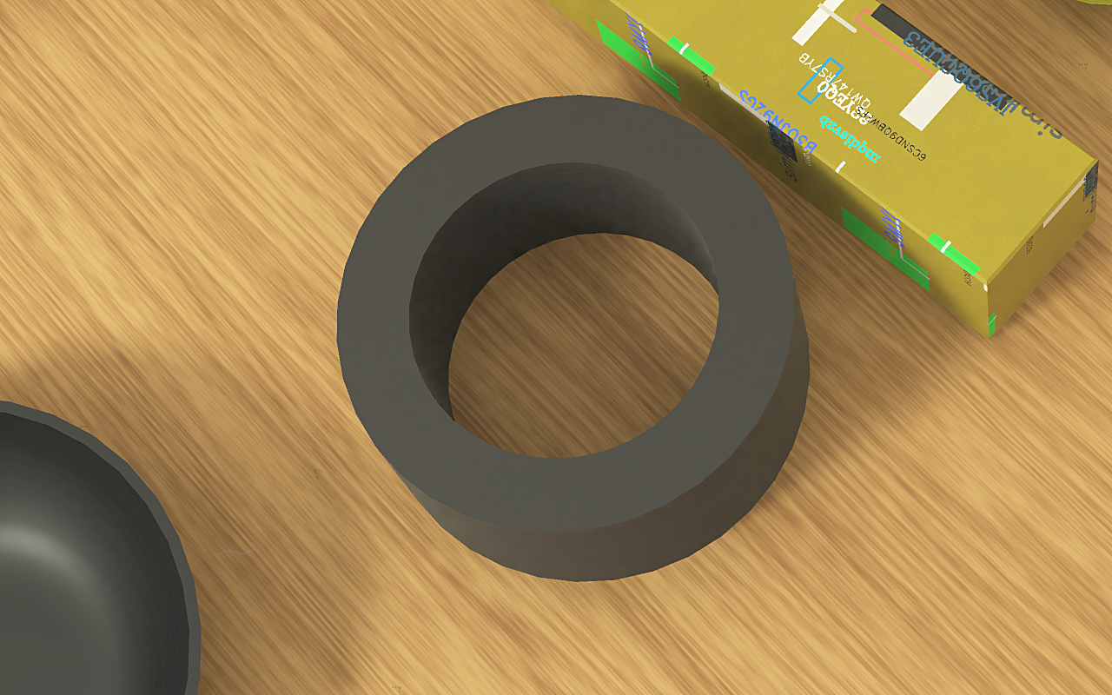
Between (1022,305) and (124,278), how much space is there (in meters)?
0.239

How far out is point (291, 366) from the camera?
2.345 feet

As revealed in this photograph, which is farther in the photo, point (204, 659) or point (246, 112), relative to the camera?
point (246, 112)

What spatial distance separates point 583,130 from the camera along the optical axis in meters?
0.670

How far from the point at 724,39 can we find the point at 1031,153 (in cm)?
8.2

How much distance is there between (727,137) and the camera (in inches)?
28.05

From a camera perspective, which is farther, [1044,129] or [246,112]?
[246,112]

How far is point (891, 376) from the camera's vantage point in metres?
0.687

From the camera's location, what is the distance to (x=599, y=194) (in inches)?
27.00

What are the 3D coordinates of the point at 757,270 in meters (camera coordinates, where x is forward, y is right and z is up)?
(0.650, 0.048, 0.018)

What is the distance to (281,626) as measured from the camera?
69.2 centimetres

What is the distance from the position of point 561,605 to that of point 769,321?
0.093m

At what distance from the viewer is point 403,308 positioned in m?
0.662

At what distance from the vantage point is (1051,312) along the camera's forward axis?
0.685 metres

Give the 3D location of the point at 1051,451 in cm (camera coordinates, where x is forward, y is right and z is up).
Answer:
(67.4, 12.3, -2.6)

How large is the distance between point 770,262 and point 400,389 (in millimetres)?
94

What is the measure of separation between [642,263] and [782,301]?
0.228ft

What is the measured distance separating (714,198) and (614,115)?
0.111ft

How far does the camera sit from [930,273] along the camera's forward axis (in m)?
0.674

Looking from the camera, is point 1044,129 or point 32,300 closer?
point 1044,129

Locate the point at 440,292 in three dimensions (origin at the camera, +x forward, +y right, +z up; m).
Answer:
(0.687, -0.029, 0.014)
